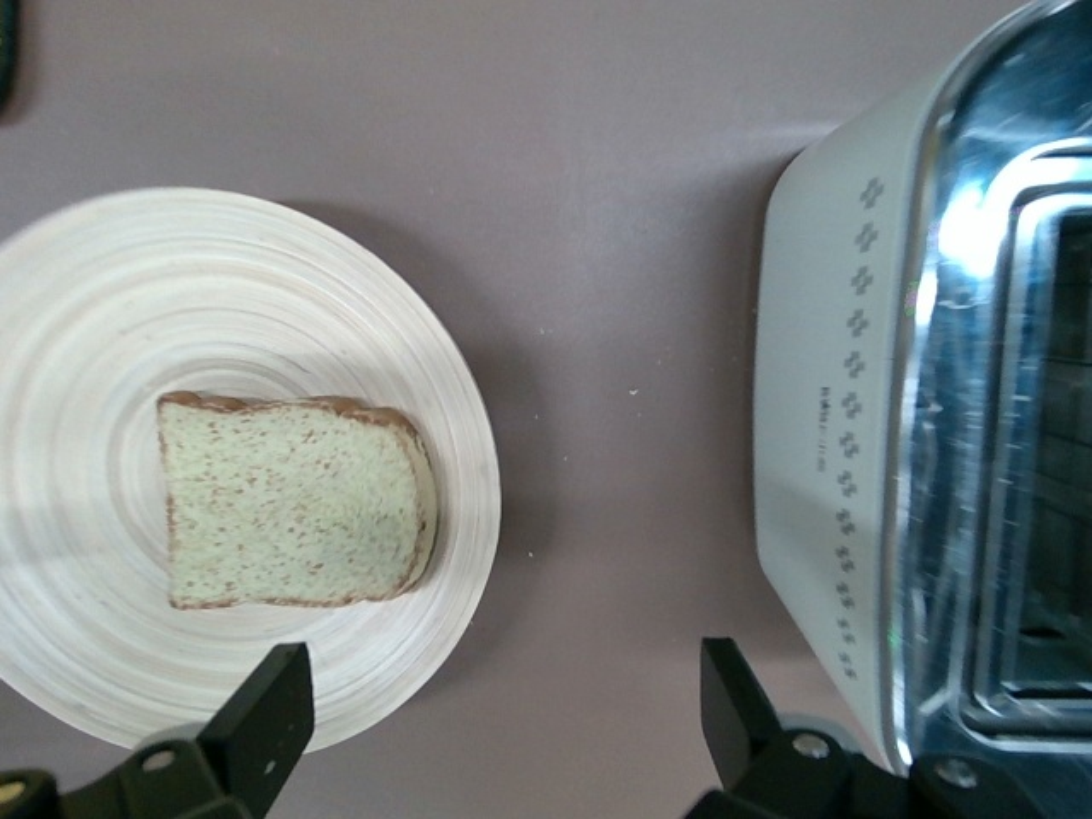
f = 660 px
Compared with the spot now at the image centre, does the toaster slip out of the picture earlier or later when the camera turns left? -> earlier
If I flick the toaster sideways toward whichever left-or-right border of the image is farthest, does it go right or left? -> left
